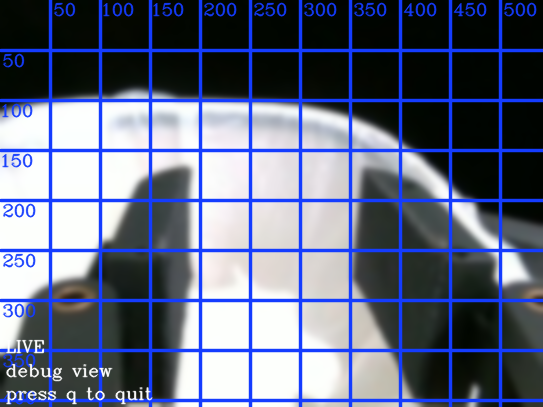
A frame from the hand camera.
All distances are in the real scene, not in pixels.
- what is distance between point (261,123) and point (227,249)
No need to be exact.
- about 7 centimeters
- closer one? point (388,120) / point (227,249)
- point (227,249)
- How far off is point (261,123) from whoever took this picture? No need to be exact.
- about 26 centimeters
